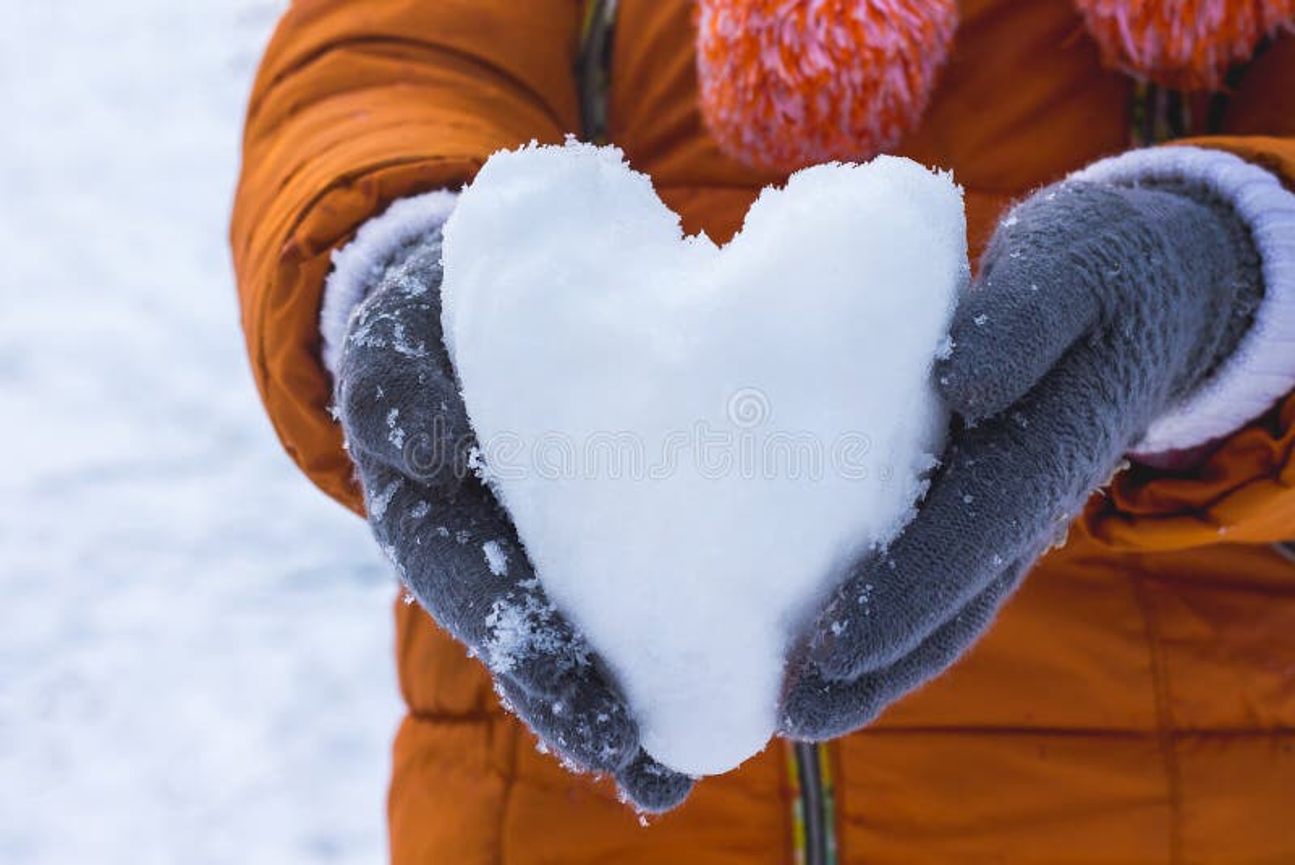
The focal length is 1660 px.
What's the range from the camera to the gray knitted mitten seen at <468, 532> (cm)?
Roughly 45.7 cm.

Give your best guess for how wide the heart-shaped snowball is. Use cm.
16.7 cm or so.

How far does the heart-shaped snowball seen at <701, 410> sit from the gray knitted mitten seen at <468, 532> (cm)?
approx 7.4 cm

